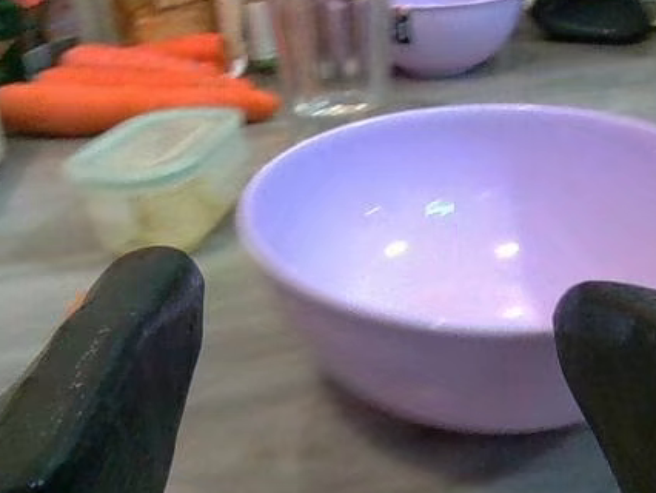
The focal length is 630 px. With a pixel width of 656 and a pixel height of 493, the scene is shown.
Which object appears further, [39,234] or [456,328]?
[39,234]

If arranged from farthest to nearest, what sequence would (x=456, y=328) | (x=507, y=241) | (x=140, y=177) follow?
(x=140, y=177) → (x=507, y=241) → (x=456, y=328)

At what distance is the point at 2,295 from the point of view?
11.15 inches

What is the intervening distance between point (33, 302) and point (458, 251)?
18.3 centimetres

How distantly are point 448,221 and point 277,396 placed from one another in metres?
0.092

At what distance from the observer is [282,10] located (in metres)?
0.338

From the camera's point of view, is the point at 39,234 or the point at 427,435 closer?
the point at 427,435

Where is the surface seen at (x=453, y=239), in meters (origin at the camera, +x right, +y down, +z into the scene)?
(0.048, -0.003, 0.236)

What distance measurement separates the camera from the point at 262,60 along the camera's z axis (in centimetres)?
58.4

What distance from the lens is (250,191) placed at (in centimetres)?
19.3

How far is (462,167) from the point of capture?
239mm

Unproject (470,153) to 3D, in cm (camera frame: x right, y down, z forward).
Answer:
(5.5, -3.6, 23.8)

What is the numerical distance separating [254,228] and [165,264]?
0.086 m

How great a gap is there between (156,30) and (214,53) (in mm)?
73

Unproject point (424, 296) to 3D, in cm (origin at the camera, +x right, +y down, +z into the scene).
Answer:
(3.5, 1.8, 22.2)

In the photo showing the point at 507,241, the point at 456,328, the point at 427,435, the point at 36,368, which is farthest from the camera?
the point at 507,241

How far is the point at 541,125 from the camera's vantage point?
0.227 m

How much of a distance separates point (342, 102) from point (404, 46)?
0.159 m

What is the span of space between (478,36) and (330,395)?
1.241 feet

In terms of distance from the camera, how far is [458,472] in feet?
0.561

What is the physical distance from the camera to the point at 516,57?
1.841ft

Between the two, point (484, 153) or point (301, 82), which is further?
point (301, 82)

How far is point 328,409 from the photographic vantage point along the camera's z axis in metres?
0.198
